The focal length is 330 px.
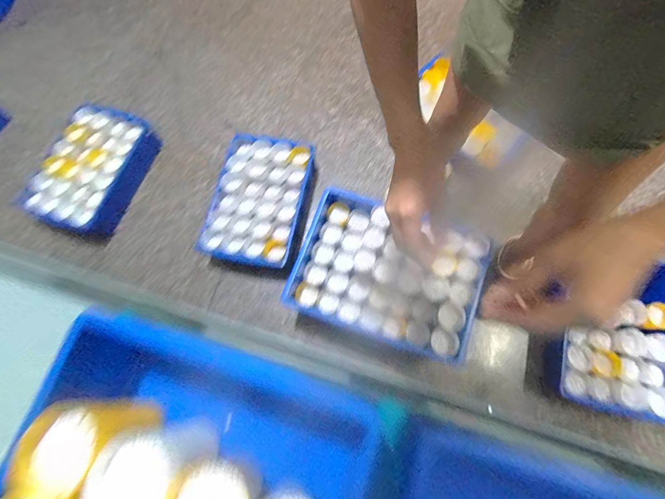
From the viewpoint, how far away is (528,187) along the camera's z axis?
1.052m

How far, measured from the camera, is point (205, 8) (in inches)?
51.30

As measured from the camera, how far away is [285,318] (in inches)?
38.92

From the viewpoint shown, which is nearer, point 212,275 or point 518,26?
point 518,26

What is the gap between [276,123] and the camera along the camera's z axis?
45.91 inches

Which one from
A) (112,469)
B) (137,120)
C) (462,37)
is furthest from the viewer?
(137,120)

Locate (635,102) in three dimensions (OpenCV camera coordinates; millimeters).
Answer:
(364, -176, 390)

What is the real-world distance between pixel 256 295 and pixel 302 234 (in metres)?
0.230

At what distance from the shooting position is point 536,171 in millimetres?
1046

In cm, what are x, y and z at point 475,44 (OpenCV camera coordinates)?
(21.6, -30.8, 49.3)

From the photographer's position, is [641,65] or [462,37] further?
[462,37]

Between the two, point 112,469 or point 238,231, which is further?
point 238,231

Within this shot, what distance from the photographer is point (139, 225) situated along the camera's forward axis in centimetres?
109.1

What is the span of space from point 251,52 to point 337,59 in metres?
0.331

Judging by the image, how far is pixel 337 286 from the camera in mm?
923

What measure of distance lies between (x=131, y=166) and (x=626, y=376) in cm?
149.3

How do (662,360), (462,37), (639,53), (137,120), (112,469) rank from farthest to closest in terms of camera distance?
(137,120) → (662,360) → (462,37) → (639,53) → (112,469)

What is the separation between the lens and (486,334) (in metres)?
0.930

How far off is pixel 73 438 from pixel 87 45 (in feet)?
4.988

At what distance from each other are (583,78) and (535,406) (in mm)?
816

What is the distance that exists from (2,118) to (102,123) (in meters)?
0.394

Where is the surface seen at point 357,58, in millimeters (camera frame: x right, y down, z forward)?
(92, -691, 1196)

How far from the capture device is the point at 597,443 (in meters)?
0.815
